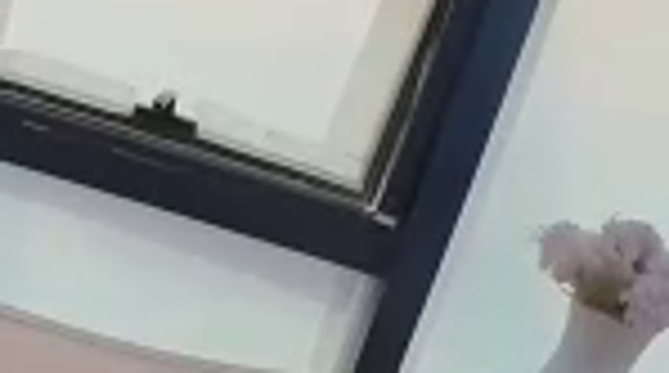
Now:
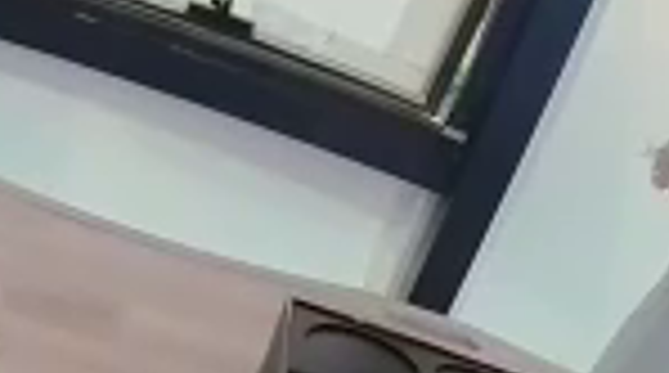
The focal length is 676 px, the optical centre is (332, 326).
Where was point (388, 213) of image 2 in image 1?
[329, 298]
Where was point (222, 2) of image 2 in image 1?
[165, 104]
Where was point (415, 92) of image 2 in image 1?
[353, 180]
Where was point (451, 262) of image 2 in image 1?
[389, 343]
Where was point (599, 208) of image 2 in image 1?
[534, 280]
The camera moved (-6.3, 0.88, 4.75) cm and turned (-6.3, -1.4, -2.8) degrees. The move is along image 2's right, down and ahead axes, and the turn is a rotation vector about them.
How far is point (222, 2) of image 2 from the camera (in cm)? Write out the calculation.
Same point in image 1: (165, 104)
Lens distortion: too large to triangulate
Depth ~ 105.5 cm
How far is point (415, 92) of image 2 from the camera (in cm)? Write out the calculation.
Same point in image 1: (353, 180)
Lens distortion: too large to triangulate
Depth ~ 113.7 cm
